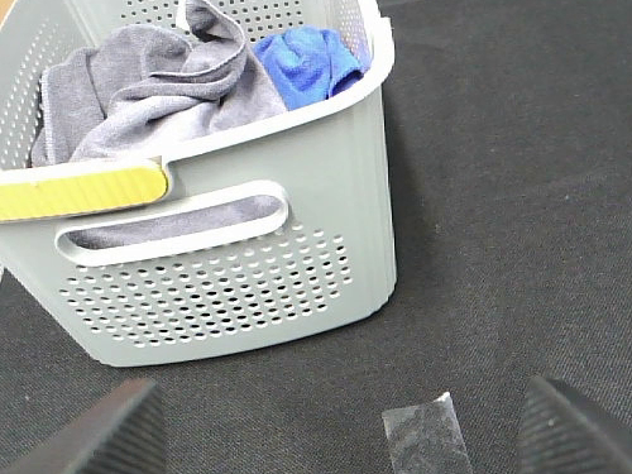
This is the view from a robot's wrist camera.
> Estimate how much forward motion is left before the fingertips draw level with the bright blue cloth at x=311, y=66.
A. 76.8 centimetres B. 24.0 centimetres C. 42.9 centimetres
C
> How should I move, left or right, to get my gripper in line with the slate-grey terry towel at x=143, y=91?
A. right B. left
B
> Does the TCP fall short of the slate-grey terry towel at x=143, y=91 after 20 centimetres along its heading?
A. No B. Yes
B
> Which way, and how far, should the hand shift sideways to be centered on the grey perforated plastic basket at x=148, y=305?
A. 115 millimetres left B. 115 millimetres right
A
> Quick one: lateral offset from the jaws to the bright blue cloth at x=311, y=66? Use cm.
1.8 centimetres left.
